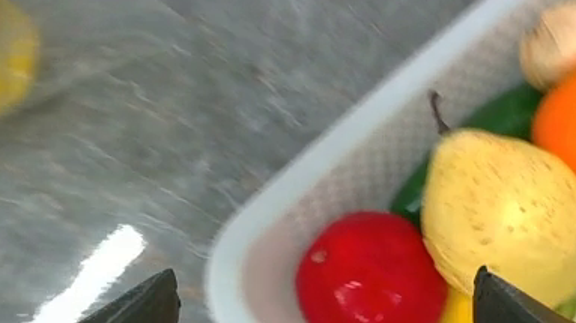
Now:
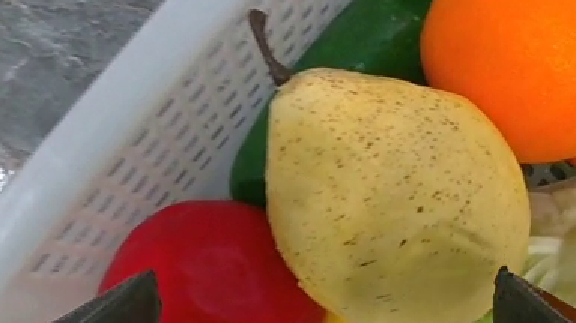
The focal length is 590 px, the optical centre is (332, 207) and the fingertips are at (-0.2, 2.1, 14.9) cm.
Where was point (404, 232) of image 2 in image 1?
[511, 223]
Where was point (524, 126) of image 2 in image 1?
out of view
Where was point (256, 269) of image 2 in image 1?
[406, 254]
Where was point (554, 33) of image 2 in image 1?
out of view
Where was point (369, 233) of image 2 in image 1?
[489, 223]
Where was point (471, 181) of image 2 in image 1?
[556, 199]
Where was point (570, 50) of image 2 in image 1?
out of view
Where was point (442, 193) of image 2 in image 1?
[537, 202]
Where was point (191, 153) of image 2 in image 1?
[372, 184]
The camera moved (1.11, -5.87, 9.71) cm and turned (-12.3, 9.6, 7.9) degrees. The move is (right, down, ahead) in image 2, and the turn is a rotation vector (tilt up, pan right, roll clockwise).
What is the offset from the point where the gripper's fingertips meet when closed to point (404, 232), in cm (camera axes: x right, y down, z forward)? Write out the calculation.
In image 1: (511, 223)
Lens distortion: small
With the camera's turn undone = (511, 223) rotated by (12.3, -9.6, -7.9) degrees = (402, 79)
Shift in y = 79 - 232 = -153 px
Pixels from centre = 79 - 207 = -128 px
Depth = (focal length · move down - pixels from centre · move ahead) / shift = (590 · (-5.87) - (-128) · 9.71) / (-153) = (-3463.3 - (-1242.88)) / (-153) = -2220.42 / (-153) = 14.5 cm
Right of the camera = (x - centre x) · depth / focal length = (404 - 332) · 14.5 / 590 = 1.8 cm
Down from the camera = (y - centre y) · depth / focal length = (232 - 207) · 14.5 / 590 = 0.6 cm
Offset = (right, down, depth) - fingertips = (1.8, 0.6, 14.5) - (-0.2, 2.1, 14.9) = (2.0, -1.5, -0.4) cm
Between the fingers? maybe
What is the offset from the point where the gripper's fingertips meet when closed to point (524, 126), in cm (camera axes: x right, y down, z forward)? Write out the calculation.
In image 1: out of view, so can't triangulate
Depth ≈ 17.4 cm
Right of the camera = (x - centre x) · depth / focal length = (524 - 332) · 17.4 / 590 = 5.7 cm
Down from the camera = (y - centre y) · depth / focal length = (126 - 207) · 17.4 / 590 = -2.4 cm
Offset = (right, down, depth) - fingertips = (5.7, -2.4, 17.4) - (-0.2, 2.1, 14.9) = (5.9, -4.5, 2.5) cm
Between the fingers? no
